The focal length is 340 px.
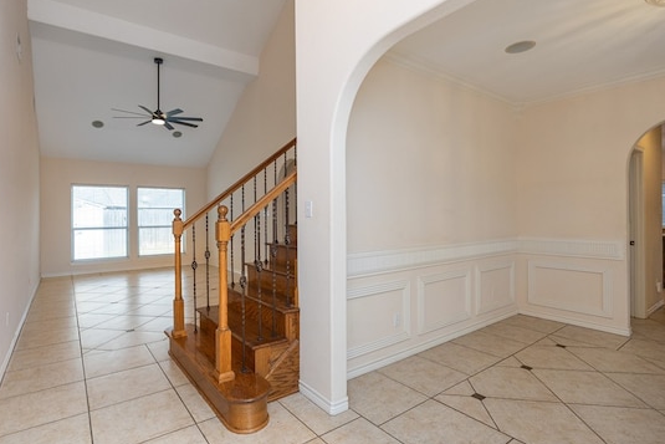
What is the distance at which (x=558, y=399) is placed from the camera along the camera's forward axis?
251 centimetres

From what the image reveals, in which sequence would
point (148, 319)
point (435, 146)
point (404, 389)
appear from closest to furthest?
point (404, 389) < point (435, 146) < point (148, 319)

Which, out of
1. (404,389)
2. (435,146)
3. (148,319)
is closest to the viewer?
(404,389)

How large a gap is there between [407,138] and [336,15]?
1.35 m

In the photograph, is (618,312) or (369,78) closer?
(369,78)

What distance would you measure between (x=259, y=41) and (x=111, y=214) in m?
5.33

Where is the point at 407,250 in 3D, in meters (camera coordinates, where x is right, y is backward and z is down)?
(0.66, -3.17, 0.26)

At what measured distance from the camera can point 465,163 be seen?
3.81m

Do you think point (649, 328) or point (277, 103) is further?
point (277, 103)

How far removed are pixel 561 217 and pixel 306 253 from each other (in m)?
3.46

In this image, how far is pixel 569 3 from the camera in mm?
2448

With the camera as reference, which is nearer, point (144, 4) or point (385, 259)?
point (385, 259)

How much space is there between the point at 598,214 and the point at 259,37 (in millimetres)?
5276

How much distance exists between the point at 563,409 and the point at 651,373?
1.17 m

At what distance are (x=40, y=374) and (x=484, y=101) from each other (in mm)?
5019

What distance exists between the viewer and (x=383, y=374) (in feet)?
9.26

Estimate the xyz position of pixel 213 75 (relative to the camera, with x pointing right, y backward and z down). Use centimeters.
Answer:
(-211, -588, -258)

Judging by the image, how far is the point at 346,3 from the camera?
207 centimetres

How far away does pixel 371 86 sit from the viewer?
2.92 m

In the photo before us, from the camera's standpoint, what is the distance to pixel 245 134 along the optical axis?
6.59m

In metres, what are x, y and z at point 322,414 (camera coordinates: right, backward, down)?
(-0.07, -2.22, 1.23)

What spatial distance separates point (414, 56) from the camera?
3.11 metres

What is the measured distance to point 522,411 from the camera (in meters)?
2.35
